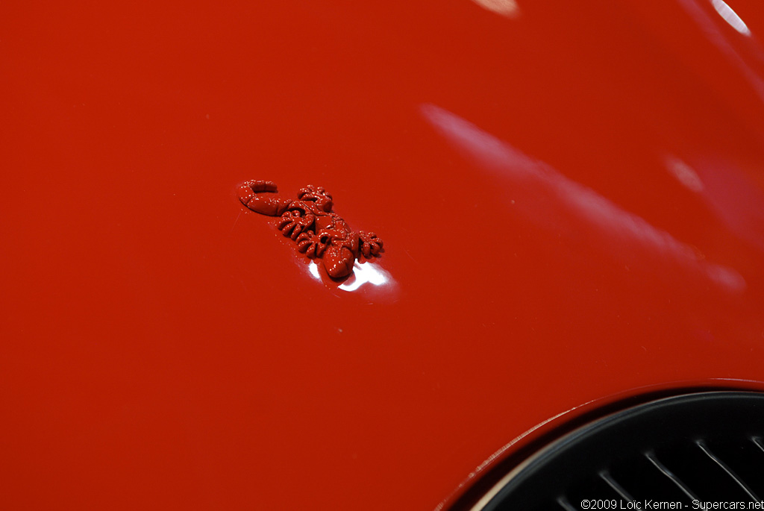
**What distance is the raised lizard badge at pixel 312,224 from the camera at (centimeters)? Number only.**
43.7

